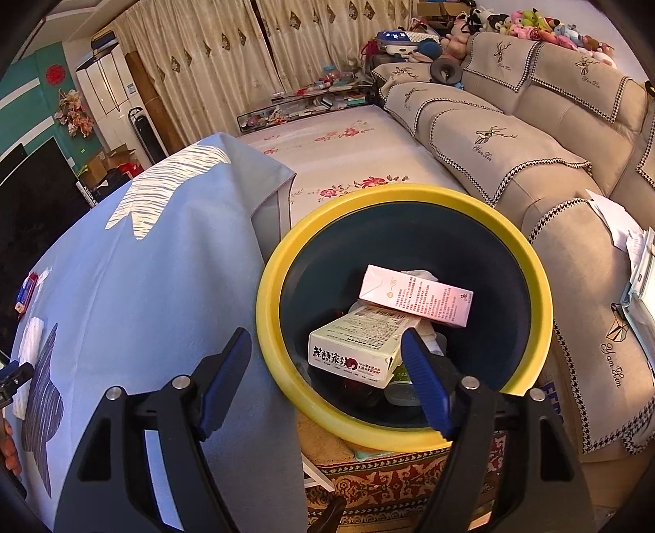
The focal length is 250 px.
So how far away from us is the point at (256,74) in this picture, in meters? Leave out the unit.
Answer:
1.971
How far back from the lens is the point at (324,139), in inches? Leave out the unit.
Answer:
60.4
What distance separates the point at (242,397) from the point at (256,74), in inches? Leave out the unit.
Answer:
112.6
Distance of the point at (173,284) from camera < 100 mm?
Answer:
no
